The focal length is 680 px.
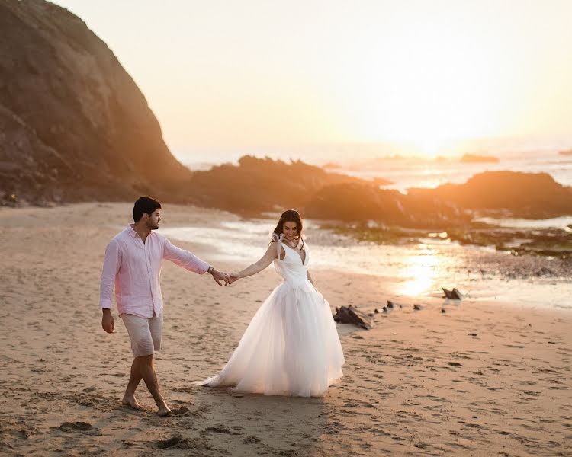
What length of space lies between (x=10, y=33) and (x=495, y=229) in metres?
26.8

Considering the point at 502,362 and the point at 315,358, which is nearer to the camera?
the point at 315,358

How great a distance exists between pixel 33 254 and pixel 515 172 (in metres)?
30.5

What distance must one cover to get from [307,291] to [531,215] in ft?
95.0

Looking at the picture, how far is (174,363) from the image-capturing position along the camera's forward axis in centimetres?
898

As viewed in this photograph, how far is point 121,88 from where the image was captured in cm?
4209

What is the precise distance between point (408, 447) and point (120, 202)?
29.9 m

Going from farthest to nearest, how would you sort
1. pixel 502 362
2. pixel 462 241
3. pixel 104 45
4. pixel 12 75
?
pixel 104 45
pixel 12 75
pixel 462 241
pixel 502 362

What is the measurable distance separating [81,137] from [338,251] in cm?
2040

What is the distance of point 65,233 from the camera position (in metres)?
22.2

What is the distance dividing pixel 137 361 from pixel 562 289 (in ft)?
40.9

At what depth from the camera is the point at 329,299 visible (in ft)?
47.3

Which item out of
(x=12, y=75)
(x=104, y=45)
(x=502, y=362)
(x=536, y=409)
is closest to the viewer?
(x=536, y=409)

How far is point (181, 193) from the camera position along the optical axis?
38.5 meters

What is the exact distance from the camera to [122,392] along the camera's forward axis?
7469 mm

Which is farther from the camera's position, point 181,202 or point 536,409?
point 181,202

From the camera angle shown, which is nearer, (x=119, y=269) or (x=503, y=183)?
(x=119, y=269)

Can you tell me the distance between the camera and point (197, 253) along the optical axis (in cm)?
2086

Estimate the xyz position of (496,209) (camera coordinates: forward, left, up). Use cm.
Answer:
(3675, -1137, 105)

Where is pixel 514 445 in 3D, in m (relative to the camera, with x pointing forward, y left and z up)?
(6.15, -2.06, -1.97)

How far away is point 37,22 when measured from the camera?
38.3 m

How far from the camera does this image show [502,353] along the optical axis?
984 centimetres

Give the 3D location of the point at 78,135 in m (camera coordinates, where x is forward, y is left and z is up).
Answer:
(37.50, 11.43, 5.14)
